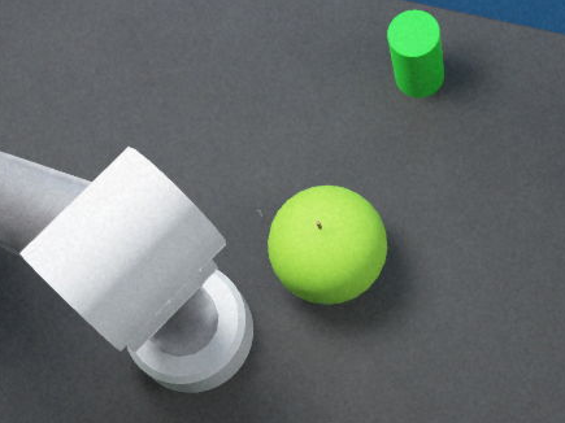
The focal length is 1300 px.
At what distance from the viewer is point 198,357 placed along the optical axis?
2.652 ft

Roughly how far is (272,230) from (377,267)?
0.227 feet

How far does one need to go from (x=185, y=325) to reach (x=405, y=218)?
0.18 meters

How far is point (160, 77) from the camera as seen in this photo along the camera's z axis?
3.007 ft

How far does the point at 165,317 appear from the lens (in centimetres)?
70.7

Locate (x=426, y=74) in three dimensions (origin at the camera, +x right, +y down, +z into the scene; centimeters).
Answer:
(9.4, -8.9, 84.8)

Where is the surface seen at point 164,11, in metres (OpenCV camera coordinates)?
(-0.085, -0.144, 0.934)

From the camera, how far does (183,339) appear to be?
777 millimetres

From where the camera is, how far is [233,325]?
811 millimetres

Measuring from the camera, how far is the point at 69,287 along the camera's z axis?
53.1 cm

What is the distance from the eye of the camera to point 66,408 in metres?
0.85

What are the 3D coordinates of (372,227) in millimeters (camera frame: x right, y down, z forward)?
(55, 10, 796)

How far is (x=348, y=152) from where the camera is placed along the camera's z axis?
2.871 ft

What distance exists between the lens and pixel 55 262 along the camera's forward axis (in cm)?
53.5
